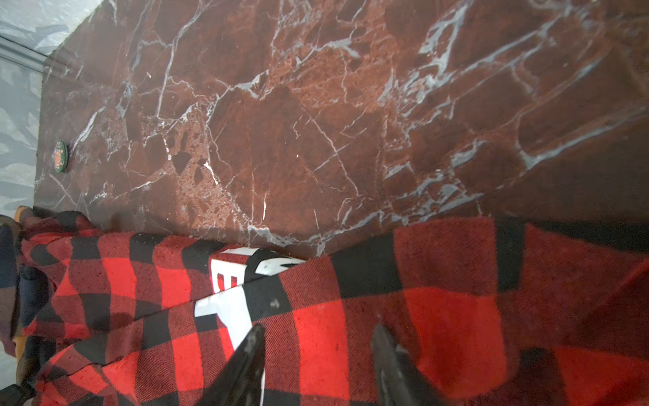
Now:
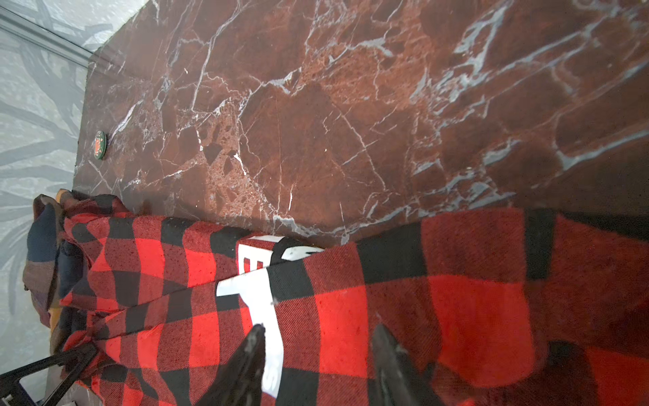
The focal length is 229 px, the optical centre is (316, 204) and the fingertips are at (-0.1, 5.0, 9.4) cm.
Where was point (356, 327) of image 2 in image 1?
[334, 344]
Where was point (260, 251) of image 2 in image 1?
[233, 266]
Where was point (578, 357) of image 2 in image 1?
[547, 360]
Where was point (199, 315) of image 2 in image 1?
[179, 337]
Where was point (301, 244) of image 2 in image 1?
[276, 255]
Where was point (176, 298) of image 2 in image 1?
[152, 321]
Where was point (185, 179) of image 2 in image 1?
[154, 191]
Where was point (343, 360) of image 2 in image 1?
[324, 380]
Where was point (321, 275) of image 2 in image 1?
[298, 290]
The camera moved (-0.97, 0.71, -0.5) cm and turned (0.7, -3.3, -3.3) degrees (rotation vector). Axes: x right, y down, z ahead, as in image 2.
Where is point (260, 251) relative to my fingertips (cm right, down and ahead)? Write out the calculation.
Same point in image 1: (233, 266)
Lens distortion: small
With the camera's turn undone = (233, 266) rotated by (-0.7, 3.3, 3.3) degrees = (244, 263)
Shift in x = 244 − 260 = -16 px
Pixels from centre = 244 − 316 = -72 px
Depth = (focal length × move right − pixels from centre × move ahead) / shift = (229 × (-0.97) − (-72) × (-0.5)) / (-16) = (-222.13 − 36) / (-16) = -258.13 / (-16) = 16.1 cm
Right of the camera ≈ -4.0 cm
Down from the camera ≈ 3.1 cm
Offset = (right, down, depth) − fingertips = (-4.0, 3.1, 16.1) − (-0.1, 5.0, 9.4) = (-3.9, -1.9, 6.7) cm
Is that point where the fingertips would close? no
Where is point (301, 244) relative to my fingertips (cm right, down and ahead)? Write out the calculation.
Same point in image 1: (276, 255)
Lens distortion: small
With the camera's turn undone = (276, 255) rotated by (-0.7, 3.3, 3.3) degrees = (286, 255)
Shift in x = 286 − 301 = -15 px
Pixels from centre = 286 − 316 = -30 px
Depth = (focal length × move right − pixels from centre × move ahead) / shift = (229 × (-0.97) − (-30) × (-0.5)) / (-15) = (-222.13 − 15) / (-15) = -237.13 / (-15) = 15.8 cm
Right of the camera ≈ -1.0 cm
Down from the camera ≈ 2.6 cm
Offset = (right, down, depth) − fingertips = (-1.0, 2.6, 15.8) − (-0.1, 5.0, 9.4) = (-0.9, -2.4, 6.4) cm
Is that point where the fingertips would close? no
